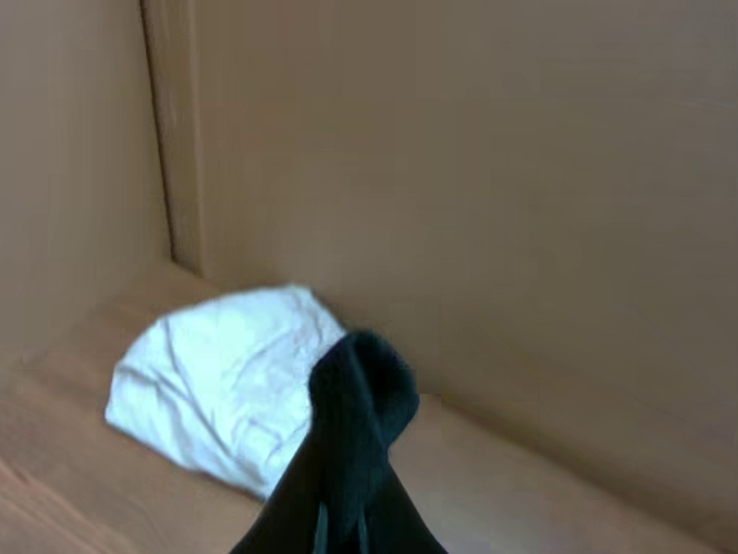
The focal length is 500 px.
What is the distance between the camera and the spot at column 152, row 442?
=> approximately 60.5 centimeters
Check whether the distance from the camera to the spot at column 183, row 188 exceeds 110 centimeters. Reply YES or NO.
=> NO
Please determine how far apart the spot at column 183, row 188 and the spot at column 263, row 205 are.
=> approximately 14.1 centimeters
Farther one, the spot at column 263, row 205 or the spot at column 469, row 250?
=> the spot at column 263, row 205
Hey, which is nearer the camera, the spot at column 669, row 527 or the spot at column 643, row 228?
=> the spot at column 643, row 228
